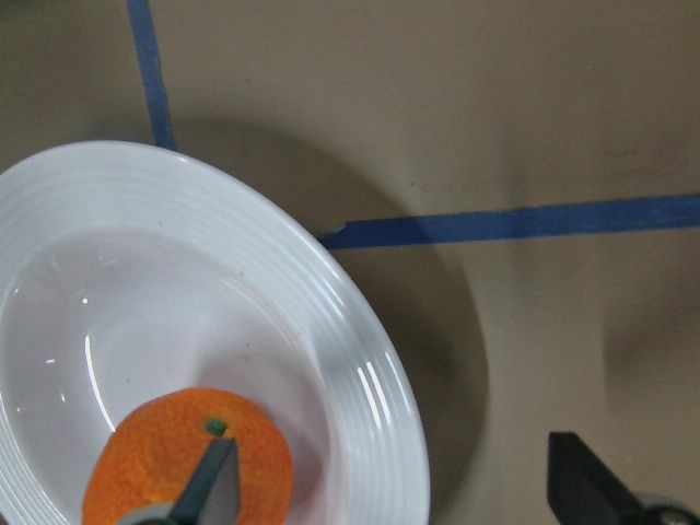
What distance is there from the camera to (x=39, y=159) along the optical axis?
180 millimetres

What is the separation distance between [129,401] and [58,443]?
1.68 inches

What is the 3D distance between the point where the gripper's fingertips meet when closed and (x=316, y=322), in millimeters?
46

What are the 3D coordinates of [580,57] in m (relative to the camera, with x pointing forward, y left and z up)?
(0.145, -0.064, 0.058)

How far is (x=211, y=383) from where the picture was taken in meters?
0.211

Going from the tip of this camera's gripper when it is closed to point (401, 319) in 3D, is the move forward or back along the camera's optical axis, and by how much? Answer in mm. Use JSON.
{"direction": "forward", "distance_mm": 24}

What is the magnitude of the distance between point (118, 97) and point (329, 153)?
0.092 m

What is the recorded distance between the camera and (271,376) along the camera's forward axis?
0.199 m

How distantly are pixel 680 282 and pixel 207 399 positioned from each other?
164 millimetres

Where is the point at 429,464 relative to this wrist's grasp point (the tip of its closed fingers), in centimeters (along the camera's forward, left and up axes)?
(3.5, -1.7, -1.9)

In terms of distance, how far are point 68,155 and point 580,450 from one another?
18.7cm

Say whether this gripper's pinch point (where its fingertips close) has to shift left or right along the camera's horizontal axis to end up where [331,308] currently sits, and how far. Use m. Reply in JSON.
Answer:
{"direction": "left", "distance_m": 0.019}

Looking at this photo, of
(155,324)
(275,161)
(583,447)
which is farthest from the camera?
(155,324)

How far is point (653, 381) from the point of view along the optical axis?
0.160 metres

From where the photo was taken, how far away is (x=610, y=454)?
0.171 metres

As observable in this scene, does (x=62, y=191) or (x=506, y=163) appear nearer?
(x=506, y=163)

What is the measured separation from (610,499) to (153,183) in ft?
0.525

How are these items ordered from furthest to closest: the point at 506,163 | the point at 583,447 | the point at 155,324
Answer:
the point at 155,324, the point at 506,163, the point at 583,447

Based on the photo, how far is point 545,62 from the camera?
14.9cm

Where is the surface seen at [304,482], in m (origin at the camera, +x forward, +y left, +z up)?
(0.201, 0.021, -0.089)

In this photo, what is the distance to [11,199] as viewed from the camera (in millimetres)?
191

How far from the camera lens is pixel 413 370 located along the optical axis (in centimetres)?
18.7

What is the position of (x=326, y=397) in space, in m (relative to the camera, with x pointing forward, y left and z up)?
(0.177, 0.011, -0.049)

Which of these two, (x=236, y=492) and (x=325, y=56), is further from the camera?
(x=325, y=56)

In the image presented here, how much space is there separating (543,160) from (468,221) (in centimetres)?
3.0

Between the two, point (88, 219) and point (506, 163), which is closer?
point (506, 163)

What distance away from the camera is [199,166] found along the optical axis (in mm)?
163
